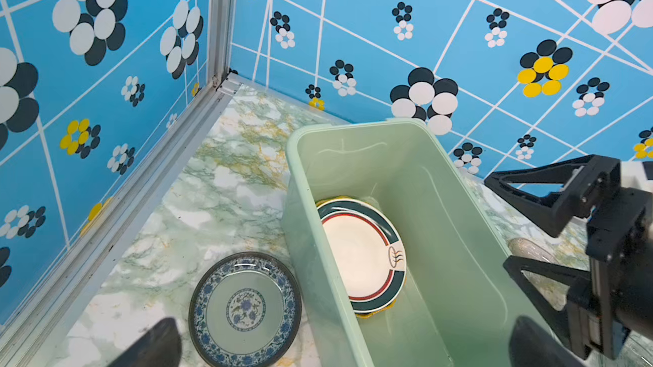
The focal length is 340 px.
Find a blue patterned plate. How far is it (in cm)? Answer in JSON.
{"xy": [247, 306], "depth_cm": 48.9}
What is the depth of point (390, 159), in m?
0.59
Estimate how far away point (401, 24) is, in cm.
64.8
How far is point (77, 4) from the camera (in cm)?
35.8
